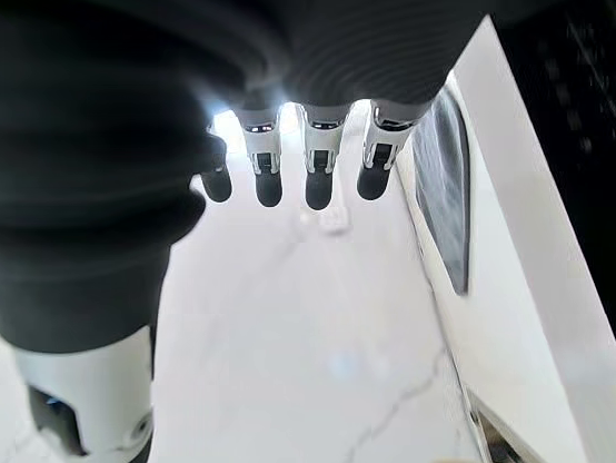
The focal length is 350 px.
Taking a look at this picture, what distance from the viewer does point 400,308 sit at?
2.755 feet

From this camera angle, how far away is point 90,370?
0.062 meters

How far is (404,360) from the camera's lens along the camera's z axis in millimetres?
813

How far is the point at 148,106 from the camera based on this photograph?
54 millimetres

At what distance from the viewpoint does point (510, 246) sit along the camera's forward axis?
302 mm

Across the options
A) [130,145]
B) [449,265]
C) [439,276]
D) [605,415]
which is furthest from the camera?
[439,276]

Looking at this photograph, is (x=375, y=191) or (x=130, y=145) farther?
(x=375, y=191)

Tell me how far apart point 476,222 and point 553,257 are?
79mm

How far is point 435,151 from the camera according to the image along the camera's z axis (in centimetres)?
44.5

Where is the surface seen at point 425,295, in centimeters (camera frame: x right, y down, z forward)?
(27.0, 15.0, 83.3)

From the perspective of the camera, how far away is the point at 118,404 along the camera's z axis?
6.9cm

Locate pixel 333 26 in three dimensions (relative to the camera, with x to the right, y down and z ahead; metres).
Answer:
(0.005, -0.039, 0.070)

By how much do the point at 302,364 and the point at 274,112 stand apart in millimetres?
828

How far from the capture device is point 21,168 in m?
0.046

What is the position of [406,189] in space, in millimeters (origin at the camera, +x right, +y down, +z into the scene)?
(241, -101, 893)

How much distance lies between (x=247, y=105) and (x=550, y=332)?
293 mm

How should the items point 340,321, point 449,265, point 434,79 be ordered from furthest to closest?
point 340,321, point 449,265, point 434,79

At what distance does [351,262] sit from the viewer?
89.2cm

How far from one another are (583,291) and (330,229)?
0.652 metres

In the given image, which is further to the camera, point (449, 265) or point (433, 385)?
point (433, 385)

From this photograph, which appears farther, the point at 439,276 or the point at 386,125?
the point at 439,276

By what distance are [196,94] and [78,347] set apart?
1.95 inches
